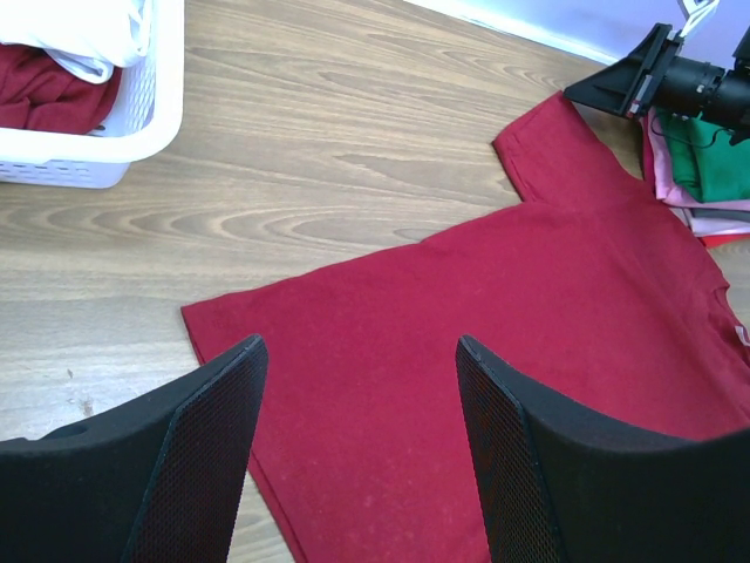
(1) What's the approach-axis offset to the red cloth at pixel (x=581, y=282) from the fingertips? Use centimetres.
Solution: around 24.5cm
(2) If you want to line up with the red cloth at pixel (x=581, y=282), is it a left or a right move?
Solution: right
